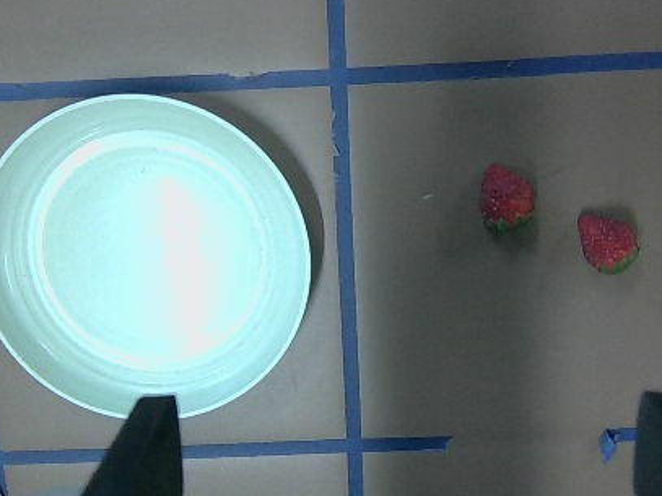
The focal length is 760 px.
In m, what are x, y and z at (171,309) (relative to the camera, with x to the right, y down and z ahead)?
(-0.098, 0.038, 0.471)

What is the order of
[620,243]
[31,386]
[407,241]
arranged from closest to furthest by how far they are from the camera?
[620,243] → [407,241] → [31,386]

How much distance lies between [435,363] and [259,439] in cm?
12.5

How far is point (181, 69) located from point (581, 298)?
27.8cm

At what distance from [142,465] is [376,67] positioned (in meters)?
0.351

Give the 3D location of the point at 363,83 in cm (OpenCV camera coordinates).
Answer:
(1.9, -9.6, 44.1)

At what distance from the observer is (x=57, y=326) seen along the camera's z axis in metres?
0.474

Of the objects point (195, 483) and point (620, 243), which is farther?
point (195, 483)

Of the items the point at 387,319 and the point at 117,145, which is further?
the point at 387,319

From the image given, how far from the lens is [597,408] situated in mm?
486

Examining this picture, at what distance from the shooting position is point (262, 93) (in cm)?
44.4

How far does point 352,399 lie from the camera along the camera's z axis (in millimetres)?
490

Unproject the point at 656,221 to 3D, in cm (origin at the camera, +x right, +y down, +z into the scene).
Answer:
(19.7, -1.6, 45.5)

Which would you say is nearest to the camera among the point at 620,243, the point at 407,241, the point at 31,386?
the point at 620,243

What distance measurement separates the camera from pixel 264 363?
46.3 cm

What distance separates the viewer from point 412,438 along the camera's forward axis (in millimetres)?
495

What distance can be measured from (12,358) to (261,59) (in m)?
0.248

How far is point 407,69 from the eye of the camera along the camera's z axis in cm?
43.8

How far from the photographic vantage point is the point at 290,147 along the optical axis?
45.1cm

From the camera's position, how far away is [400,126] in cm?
44.6

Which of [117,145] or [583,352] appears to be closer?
[117,145]

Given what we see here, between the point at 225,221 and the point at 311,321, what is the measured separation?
0.083 meters

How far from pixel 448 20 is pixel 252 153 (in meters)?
0.135
